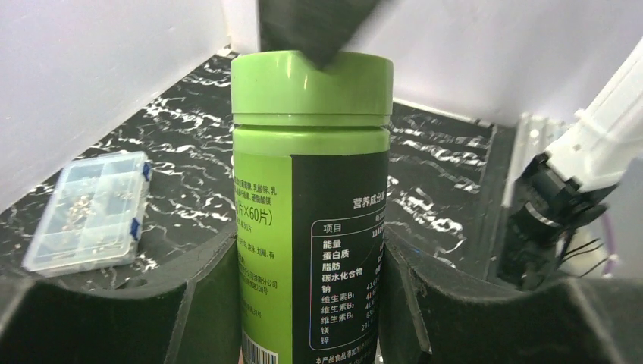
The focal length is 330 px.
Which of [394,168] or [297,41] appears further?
[394,168]

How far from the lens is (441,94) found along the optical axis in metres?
0.72

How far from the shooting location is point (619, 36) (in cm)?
51.2

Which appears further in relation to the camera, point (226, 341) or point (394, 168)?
point (394, 168)

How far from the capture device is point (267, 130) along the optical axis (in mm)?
89

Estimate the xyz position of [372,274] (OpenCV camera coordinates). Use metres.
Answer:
(0.018, 0.028, 0.102)

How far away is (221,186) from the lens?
57.1 centimetres

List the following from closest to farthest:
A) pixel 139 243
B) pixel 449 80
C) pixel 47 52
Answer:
pixel 139 243 → pixel 47 52 → pixel 449 80

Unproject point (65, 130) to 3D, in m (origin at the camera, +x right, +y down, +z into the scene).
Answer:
(-0.467, -0.101, 0.605)

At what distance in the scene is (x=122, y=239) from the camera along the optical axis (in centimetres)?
46.5

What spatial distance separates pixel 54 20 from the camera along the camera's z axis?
0.53m

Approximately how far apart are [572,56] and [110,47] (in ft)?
2.77

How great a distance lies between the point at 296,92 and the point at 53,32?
0.67m

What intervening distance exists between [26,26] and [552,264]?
853 mm

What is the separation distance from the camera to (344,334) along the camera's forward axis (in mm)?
99

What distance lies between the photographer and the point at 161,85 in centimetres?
76.0

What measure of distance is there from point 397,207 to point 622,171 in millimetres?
276

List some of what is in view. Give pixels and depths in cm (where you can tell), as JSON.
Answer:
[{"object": "clear compartment box", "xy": [87, 208]}, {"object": "bright green cap", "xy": [312, 91], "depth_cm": 8.1}]
